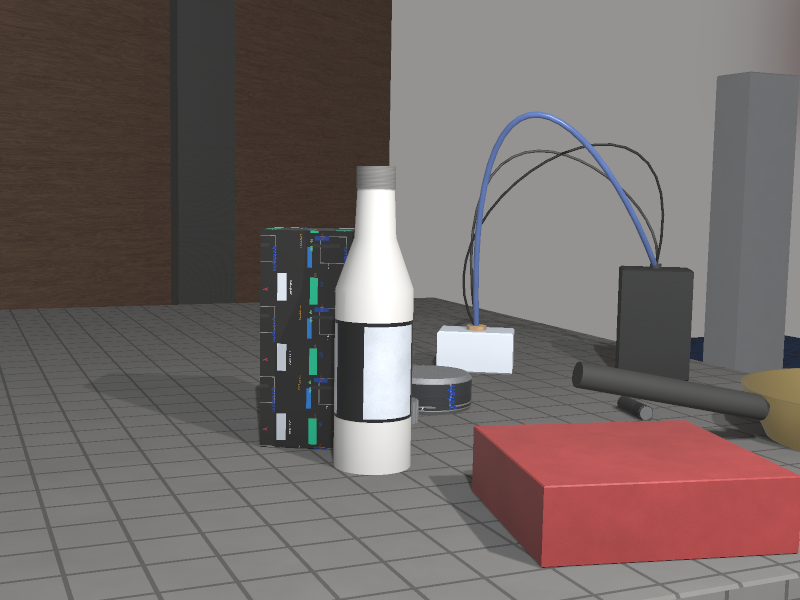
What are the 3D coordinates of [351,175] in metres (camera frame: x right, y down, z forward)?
(-0.254, -0.653, 5.474)

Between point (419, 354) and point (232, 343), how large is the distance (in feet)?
0.860

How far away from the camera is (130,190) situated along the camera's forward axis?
3888 millimetres

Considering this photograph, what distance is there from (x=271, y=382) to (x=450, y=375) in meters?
0.220

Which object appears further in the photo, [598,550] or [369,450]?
[369,450]

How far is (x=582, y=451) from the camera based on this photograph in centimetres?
67.3

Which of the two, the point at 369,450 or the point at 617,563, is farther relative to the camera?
the point at 369,450

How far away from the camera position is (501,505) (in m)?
0.675

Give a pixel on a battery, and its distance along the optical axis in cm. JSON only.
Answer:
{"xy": [635, 408], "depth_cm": 99.5}

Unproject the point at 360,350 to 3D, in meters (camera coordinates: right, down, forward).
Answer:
(-0.029, 0.038, 0.776)

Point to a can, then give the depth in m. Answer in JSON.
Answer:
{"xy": [441, 389], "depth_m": 0.991}

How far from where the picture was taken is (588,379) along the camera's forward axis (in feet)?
2.789

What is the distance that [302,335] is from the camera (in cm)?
85.0

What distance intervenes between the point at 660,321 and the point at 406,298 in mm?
503

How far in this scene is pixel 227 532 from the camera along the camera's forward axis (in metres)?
0.650

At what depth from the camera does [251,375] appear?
118.6 cm

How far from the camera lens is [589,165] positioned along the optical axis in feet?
4.098

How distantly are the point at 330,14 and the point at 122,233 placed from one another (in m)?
1.881

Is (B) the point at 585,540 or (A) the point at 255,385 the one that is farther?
(A) the point at 255,385
